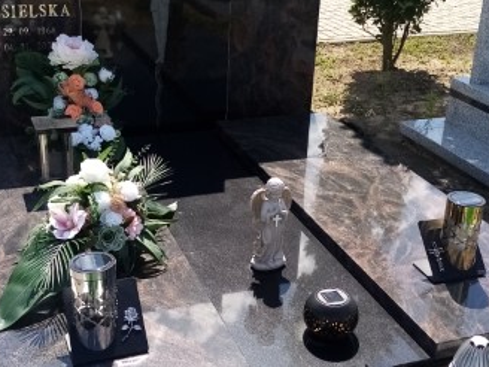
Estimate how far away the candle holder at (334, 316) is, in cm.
177.4
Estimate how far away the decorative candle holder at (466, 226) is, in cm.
200.0
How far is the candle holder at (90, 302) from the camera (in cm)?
179.6
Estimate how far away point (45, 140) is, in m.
2.428
